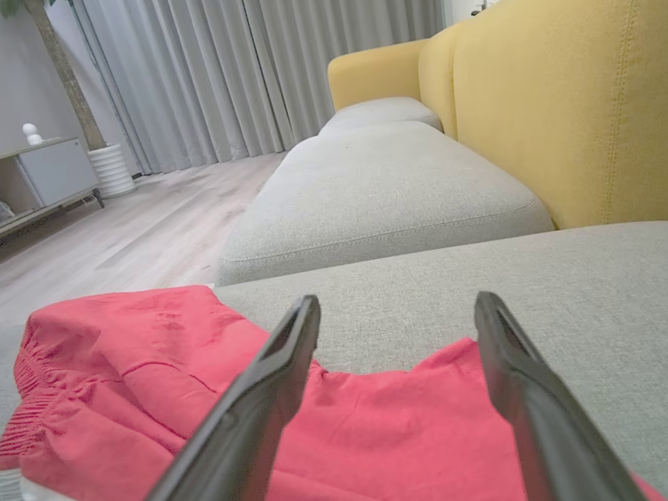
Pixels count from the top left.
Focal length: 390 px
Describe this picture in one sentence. A gripper with two dark fingers is over a pinkish-red garment on a sofa with grey seats and a yellow back, in a room with grey curtains, a wood-look floor, a low cabinet and a potted plant.
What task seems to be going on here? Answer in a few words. Probably picking up or folding clothing
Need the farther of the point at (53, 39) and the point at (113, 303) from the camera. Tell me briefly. the point at (53, 39)
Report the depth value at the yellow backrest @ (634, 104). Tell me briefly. Close to 0.43 meters.
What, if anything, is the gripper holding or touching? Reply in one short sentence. The gripper is open and doesn't appear to be holding anything.
